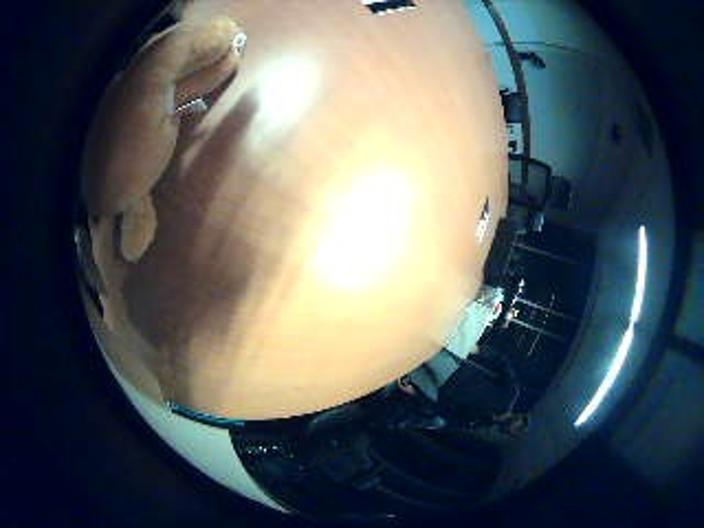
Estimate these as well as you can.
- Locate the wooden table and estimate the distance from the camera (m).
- 353,221, 0.172 m
